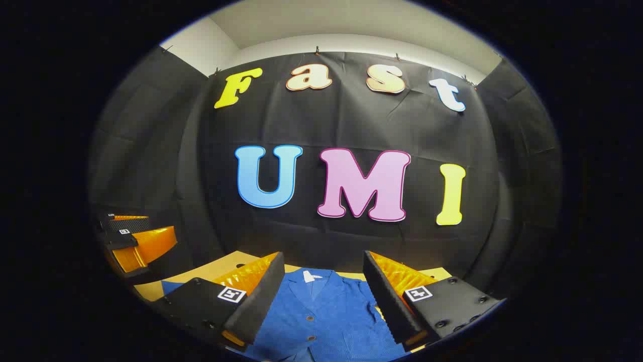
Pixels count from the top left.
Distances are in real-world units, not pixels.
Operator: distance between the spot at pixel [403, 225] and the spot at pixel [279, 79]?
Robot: about 1033 millimetres
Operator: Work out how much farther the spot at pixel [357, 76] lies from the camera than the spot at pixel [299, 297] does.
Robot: about 217 millimetres
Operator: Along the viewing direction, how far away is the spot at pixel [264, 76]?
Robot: about 686 millimetres
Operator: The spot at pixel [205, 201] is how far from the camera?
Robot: about 666 millimetres
